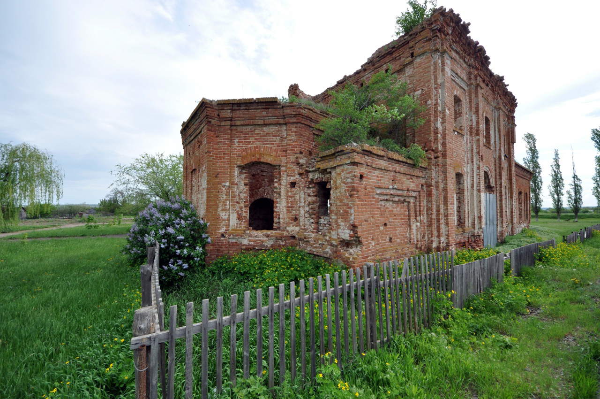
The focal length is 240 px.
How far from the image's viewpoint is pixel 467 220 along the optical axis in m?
10.1

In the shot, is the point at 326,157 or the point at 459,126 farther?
the point at 459,126

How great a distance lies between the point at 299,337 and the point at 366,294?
4.14ft

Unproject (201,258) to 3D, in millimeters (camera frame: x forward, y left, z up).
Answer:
(7457, 3030, -1830)

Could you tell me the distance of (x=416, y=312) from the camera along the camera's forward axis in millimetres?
4129

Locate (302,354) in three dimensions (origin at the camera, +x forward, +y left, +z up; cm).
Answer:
(299, -3, -191)

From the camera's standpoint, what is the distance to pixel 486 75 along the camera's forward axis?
11977 millimetres

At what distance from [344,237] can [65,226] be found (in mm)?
37714

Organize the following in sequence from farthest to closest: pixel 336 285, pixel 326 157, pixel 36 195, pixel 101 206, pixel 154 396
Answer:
1. pixel 101 206
2. pixel 36 195
3. pixel 326 157
4. pixel 336 285
5. pixel 154 396

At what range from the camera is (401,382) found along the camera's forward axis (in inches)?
115

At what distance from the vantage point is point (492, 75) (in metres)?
12.5

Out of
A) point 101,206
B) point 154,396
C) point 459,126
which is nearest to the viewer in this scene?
point 154,396

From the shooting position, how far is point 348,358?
3.32 meters

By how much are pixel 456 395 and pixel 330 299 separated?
1.71m

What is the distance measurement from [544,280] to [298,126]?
28.0 ft

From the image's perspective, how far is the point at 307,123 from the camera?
8.27 metres

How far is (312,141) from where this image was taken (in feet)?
27.9

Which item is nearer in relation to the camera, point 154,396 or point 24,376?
point 154,396

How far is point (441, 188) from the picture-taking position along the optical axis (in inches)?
332

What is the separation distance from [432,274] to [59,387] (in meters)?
5.66

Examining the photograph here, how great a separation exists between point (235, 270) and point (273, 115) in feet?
16.5

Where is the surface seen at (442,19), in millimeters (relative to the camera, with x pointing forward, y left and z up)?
(8359, -4921, 6234)
